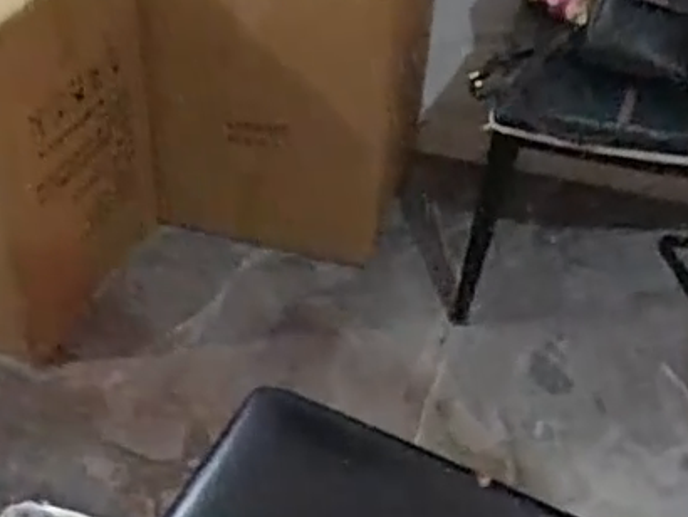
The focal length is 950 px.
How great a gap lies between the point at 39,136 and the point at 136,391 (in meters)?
0.461

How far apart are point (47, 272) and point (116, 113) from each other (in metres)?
0.303

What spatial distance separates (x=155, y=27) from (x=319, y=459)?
942 mm

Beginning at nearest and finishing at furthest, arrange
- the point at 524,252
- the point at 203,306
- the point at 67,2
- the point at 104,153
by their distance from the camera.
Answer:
the point at 67,2 → the point at 104,153 → the point at 203,306 → the point at 524,252

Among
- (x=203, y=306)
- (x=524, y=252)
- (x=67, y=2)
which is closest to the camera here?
(x=67, y=2)

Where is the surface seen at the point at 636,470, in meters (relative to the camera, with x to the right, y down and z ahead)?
(0.476, 0.348, 1.609)

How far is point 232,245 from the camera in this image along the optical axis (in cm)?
193.3

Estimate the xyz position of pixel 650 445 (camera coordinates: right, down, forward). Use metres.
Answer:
(0.508, 0.313, 1.644)

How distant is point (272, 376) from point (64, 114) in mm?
586

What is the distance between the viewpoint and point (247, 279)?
1892 millimetres

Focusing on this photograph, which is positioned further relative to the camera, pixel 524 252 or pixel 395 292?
pixel 524 252

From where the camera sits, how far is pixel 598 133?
150.0 centimetres

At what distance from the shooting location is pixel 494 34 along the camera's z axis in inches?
91.69

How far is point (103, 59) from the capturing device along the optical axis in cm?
155.9

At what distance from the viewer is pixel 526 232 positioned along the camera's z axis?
7.280 feet

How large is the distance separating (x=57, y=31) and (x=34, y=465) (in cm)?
68.5

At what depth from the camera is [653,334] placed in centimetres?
188.3

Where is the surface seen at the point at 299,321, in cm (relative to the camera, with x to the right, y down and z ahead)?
(-9.0, 12.7, 192.3)

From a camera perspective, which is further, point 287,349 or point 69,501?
point 287,349

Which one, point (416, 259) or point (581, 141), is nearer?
point (581, 141)

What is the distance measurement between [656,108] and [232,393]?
2.699 feet

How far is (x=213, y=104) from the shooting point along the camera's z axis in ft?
5.970

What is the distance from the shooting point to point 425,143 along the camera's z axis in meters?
2.331
